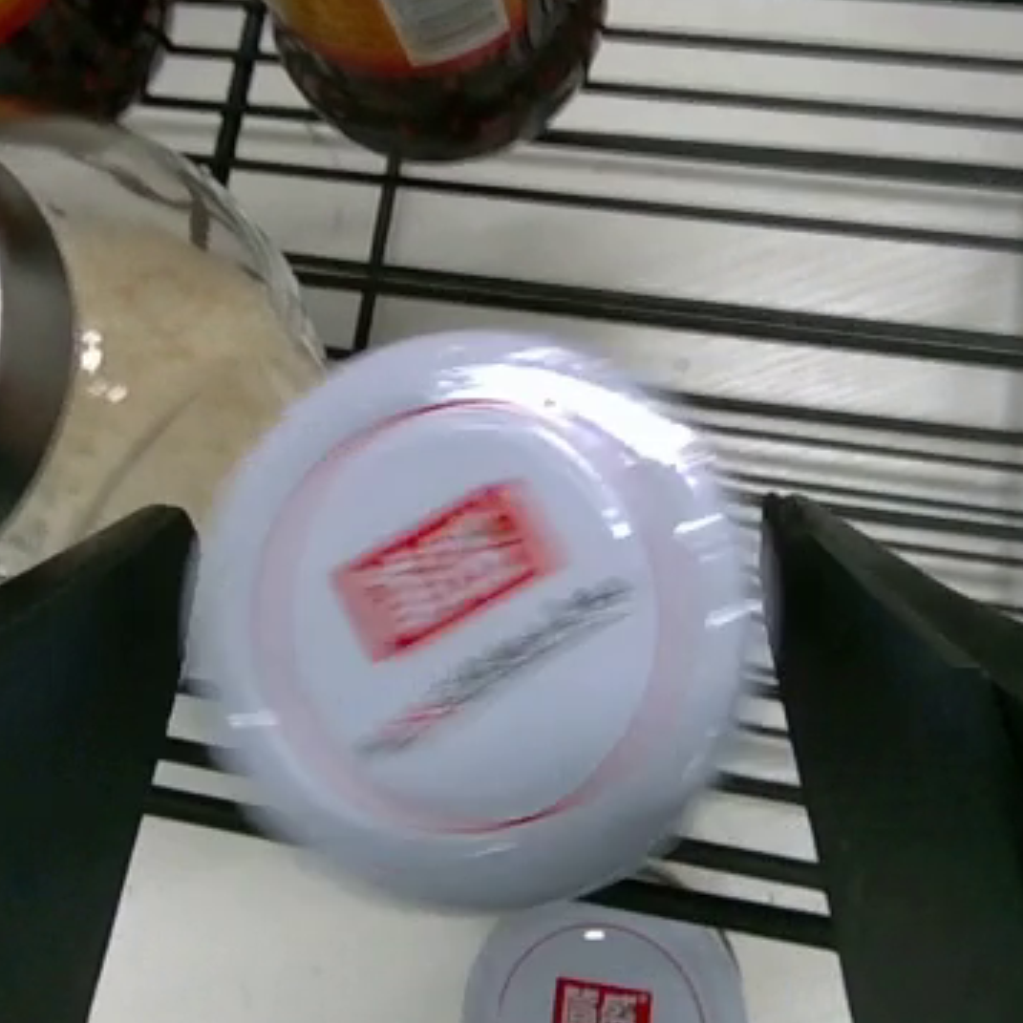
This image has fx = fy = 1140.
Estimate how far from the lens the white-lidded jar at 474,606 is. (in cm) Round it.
12 cm.
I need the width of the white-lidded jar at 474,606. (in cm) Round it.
6 cm.
